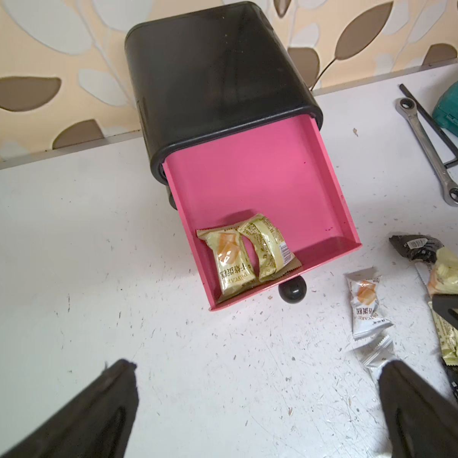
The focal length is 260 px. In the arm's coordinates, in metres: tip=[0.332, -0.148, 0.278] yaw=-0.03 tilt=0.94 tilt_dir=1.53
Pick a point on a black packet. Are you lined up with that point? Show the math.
Black packet: at (415, 247)
Spot straight below the gripper: (256, 367)
Gap right in the picture ≈ 0.226 m
Gap up in the picture ≈ 0.143 m
Picture right, in the arm's axes = (cos(yaw), sin(yaw)) = (cos(-0.03), sin(-0.03)) = (1.000, -0.030)
Picture up, in the arm's axes = (-sin(yaw), cos(yaw)) = (0.030, 1.000)
Move = gap right × picture right + gap up × picture up = 0.226 × (1.000, -0.030) + 0.143 × (0.030, 1.000) = (0.230, 0.136) m
Goal = tip + move = (0.332, -0.148) + (0.230, 0.136) = (0.562, -0.012) m
Length of the move = √(0.230² + 0.136²) = 0.267 m
Lined up (within 0.02 m)? 0.267 ≥ 0.02, so no
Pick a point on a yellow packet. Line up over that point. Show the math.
Yellow packet: at (258, 228)
Spot straight below the gripper: (256, 367)
Gap right in the picture ≈ 0.000 m
Gap up in the picture ≈ 0.121 m
Picture right, in the arm's axes = (cos(yaw), sin(yaw)) = (cos(-0.03), sin(-0.03)) = (1.000, -0.030)
Picture up, in the arm's axes = (-sin(yaw), cos(yaw)) = (0.030, 1.000)
Move = gap right × picture right + gap up × picture up = 0.000 × (1.000, -0.030) + 0.121 × (0.030, 1.000) = (0.004, 0.121) m
Goal = tip + move = (0.332, -0.148) + (0.004, 0.121) = (0.336, -0.027) m
Length of the move = √(0.004² + 0.121²) = 0.121 m
Lined up already (within 0.02 m)? 0.121 ≥ 0.02, so no
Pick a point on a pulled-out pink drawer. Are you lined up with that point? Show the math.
Pulled-out pink drawer: at (265, 169)
Spot straight below the gripper: (256, 367)
Gap right in the picture ≈ 0.009 m
Gap up in the picture ≈ 0.199 m
Picture right, in the arm's axes = (cos(yaw), sin(yaw)) = (cos(-0.03), sin(-0.03)) = (1.000, -0.030)
Picture up, in the arm's axes = (-sin(yaw), cos(yaw)) = (0.030, 1.000)
Move = gap right × picture right + gap up × picture up = 0.009 × (1.000, -0.030) + 0.199 × (0.030, 1.000) = (0.015, 0.199) m
Goal = tip + move = (0.332, -0.148) + (0.015, 0.199) = (0.347, 0.051) m
Length of the move = √(0.015² + 0.199²) = 0.200 m
Lined up (within 0.02 m)? 0.200 ≥ 0.02, so no
